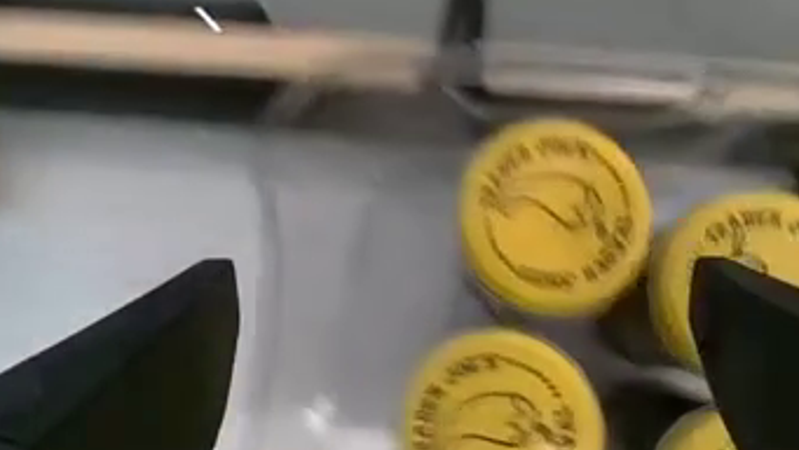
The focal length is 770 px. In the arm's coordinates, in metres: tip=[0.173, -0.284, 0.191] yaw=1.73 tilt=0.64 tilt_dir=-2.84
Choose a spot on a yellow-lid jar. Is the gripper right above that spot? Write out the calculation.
Yellow-lid jar: at (757, 228)
Where the gripper would land: (476, 325)
Error right in the image ≈ 0.069 m
Error up in the image ≈ 0.022 m
Image right, in the arm's axes = (cos(yaw), sin(yaw)) = (cos(1.73), sin(1.73)) = (-0.159, 0.987)
Image up, in the arm's axes = (-sin(yaw), cos(yaw)) = (-0.987, -0.159)
Move = error right × image right + error up × image up = 0.069 × (-0.159, 0.987) + 0.022 × (-0.987, -0.159) = (-0.033, 0.065) m
Target = tip + move = (0.173, -0.284) + (-0.033, 0.065) = (0.140, -0.219) m
Distance to move = √((-0.033)² + 0.065²) = 0.073 m
Lined up (within 0.02 m)? 0.073 ≥ 0.02, so no
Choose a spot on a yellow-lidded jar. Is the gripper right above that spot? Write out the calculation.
Yellow-lidded jar: at (504, 423)
Where the gripper would land: (476, 325)
Error right in the image ≈ 0.006 m
Error up in the image ≈ -0.023 m
Image right, in the arm's axes = (cos(yaw), sin(yaw)) = (cos(1.73), sin(1.73)) = (-0.159, 0.987)
Image up, in the arm's axes = (-sin(yaw), cos(yaw)) = (-0.987, -0.159)
Move = error right × image right + error up × image up = 0.006 × (-0.159, 0.987) + (-0.023) × (-0.987, -0.159) = (0.022, 0.010) m
Target = tip + move = (0.173, -0.284) + (0.022, 0.010) = (0.195, -0.274) m
Distance to move = √(0.022² + 0.010²) = 0.024 m
Lined up (within 0.02 m)? 0.024 ≥ 0.02, so no
